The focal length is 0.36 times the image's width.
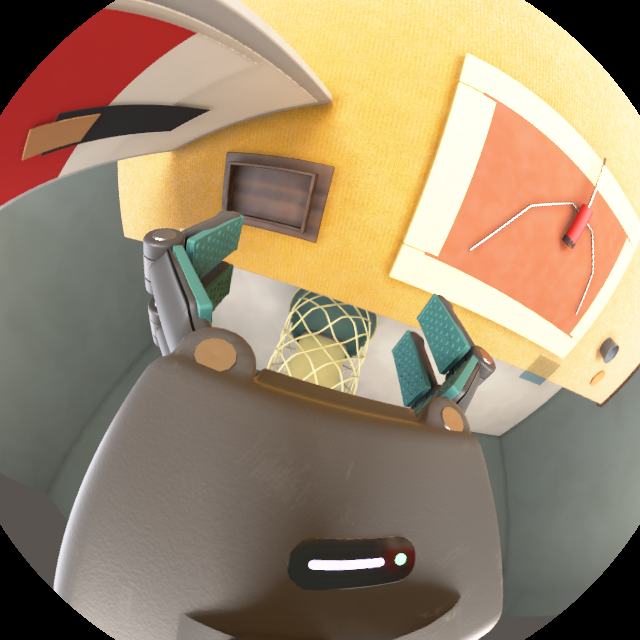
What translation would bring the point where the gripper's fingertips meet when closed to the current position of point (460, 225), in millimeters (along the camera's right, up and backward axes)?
(279, 174, -247)

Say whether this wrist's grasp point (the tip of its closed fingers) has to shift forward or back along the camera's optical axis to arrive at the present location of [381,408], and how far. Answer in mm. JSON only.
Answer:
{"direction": "back", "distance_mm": 80}

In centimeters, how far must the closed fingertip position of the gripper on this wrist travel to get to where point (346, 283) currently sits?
43.6

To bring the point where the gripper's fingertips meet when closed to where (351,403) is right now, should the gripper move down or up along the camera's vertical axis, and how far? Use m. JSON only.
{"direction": "down", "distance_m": 0.034}

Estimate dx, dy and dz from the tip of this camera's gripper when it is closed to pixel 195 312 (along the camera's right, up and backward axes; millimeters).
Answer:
(-34, -15, 79)

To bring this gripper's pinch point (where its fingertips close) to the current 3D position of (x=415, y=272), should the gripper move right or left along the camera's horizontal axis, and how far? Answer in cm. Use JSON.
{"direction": "right", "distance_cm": 20.5}

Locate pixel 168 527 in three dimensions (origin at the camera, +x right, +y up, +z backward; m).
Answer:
(-0.017, -0.024, -0.014)

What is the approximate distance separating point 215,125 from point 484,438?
11.072 ft

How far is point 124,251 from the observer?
1363mm

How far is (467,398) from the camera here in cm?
6.4

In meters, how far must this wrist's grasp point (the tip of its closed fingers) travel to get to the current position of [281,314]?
1.585

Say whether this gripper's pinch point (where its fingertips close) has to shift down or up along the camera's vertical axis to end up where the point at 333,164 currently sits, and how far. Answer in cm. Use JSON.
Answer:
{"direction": "up", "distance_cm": 29.8}

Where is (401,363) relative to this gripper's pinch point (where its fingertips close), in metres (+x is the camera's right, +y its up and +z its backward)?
(0.045, -0.043, -0.004)

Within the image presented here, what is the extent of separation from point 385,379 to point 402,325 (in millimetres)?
595

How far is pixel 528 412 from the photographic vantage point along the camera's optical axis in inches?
66.86

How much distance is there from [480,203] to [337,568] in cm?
51.8

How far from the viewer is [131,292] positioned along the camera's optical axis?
1597mm

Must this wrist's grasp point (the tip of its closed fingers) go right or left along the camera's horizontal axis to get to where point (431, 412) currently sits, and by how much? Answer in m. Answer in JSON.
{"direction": "right", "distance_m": 0.021}

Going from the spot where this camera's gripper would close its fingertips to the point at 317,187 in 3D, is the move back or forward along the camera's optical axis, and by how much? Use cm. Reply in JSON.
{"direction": "forward", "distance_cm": 29.2}

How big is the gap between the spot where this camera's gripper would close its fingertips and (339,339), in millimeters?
1265
